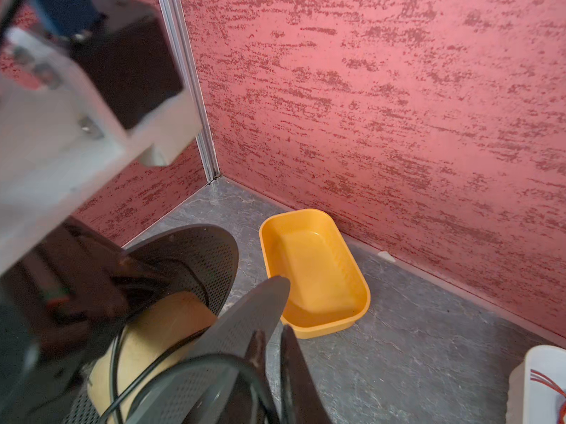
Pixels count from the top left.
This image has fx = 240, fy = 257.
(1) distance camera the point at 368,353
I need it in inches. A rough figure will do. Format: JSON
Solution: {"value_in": 16}
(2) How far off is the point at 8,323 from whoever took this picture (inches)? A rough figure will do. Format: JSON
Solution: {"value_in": 2}
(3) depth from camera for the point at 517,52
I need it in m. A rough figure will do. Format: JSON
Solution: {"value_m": 0.28}
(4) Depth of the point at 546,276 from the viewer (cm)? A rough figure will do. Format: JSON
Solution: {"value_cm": 40}
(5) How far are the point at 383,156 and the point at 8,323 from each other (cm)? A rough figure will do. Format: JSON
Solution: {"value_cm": 47}
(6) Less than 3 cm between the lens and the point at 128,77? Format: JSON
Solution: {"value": false}
